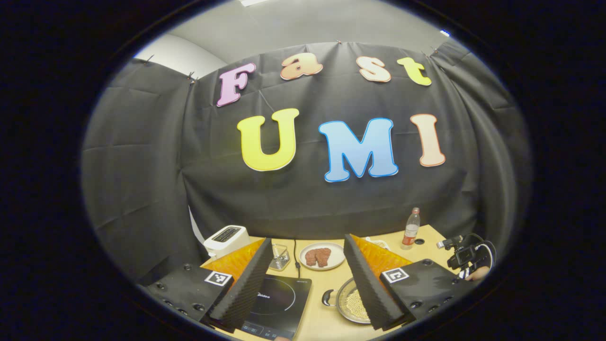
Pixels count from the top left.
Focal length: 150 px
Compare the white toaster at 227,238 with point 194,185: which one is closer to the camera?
white toaster at 227,238

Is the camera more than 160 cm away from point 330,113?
No.

